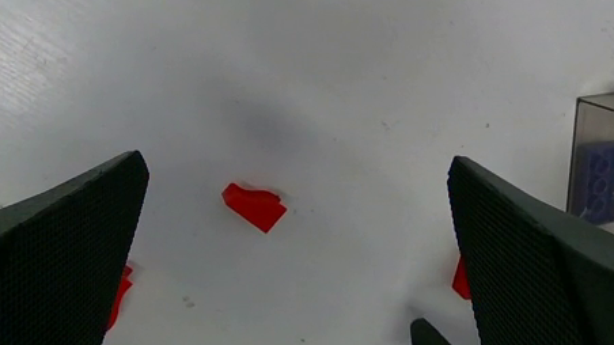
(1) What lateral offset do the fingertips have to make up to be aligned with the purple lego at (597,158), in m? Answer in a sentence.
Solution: In the left-right direction, the purple lego at (597,158) is displaced from the claw by 0.198 meters right.
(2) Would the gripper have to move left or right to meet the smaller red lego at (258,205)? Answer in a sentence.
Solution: To line up with the smaller red lego at (258,205), the gripper must shift left.
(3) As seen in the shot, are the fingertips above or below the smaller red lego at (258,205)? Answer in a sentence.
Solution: In the shot, the fingertips are above the smaller red lego at (258,205).
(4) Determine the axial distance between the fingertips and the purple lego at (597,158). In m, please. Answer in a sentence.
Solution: In the gripper's forward direction, the gap from the tips to the purple lego at (597,158) measures 0.122 meters.
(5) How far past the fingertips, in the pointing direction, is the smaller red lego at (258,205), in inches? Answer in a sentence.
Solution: Along the tool axis, the smaller red lego at (258,205) sits beyond the tool tip by 2.5 inches.
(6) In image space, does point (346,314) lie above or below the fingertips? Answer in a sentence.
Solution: Point (346,314) appears below the fingertips in the 2D image.
